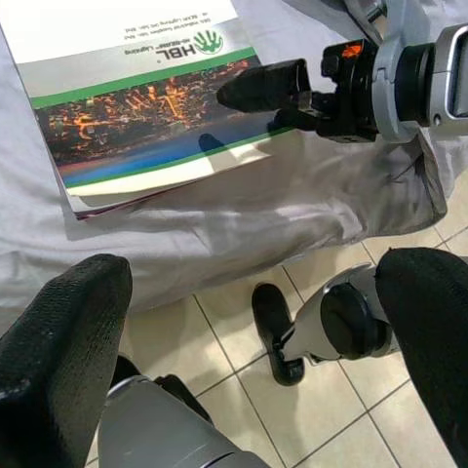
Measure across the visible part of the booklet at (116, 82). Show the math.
Real size ≈ 19.8 cm
Edge pixels: (35, 113), (246, 35)
Size in pixels = sqrt((246 - 35)^2 + (113 - 35)^2) = 225 px
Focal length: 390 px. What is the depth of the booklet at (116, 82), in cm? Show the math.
Distance = focal length * real size / size in pixels = 390 * 19.8 / 225 = 34.3 cm
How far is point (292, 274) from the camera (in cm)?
79.2
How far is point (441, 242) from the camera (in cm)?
89.2
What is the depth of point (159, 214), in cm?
34.0
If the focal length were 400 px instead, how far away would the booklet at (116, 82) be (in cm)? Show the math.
Distance = focal length * real size / size in pixels = 400 * 19.8 / 225 = 35.2 cm
